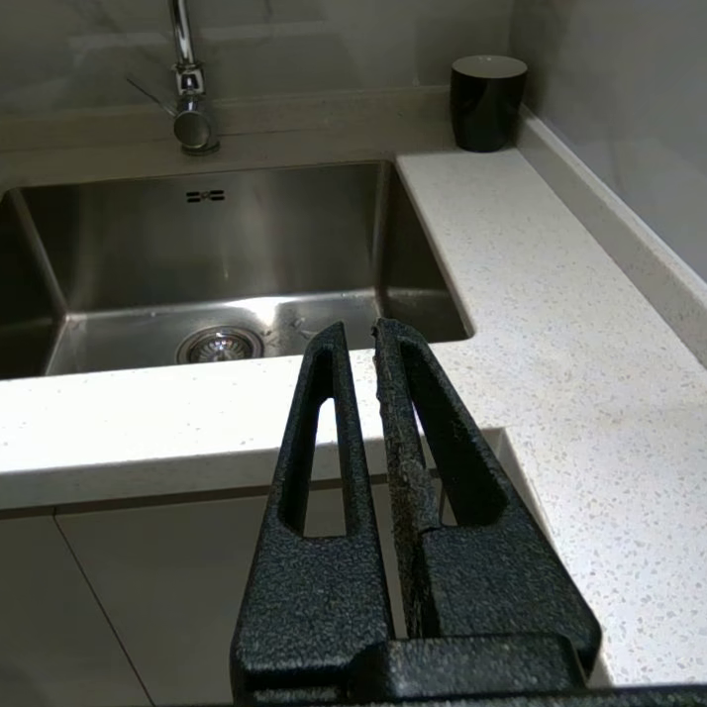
To grasp the small black cup, what opening width is needed (inches)? No need to be exact. -> 3 inches
